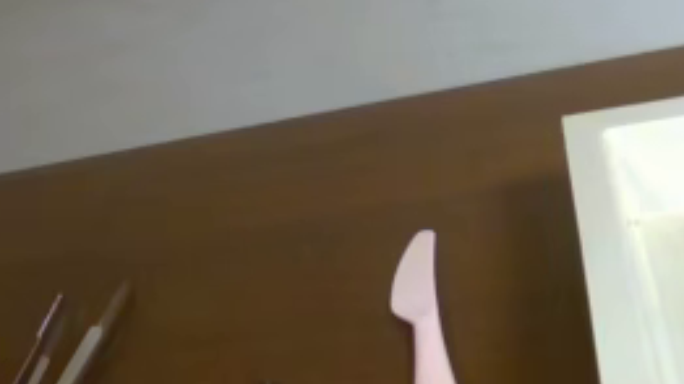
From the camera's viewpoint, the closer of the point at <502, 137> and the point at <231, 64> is the point at <502, 137>.
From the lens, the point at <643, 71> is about 55 centimeters away.
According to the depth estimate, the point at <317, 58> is 60 centimeters from the camera.
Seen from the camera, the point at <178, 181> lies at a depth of 59 centimeters.
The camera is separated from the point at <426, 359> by 35 centimeters.
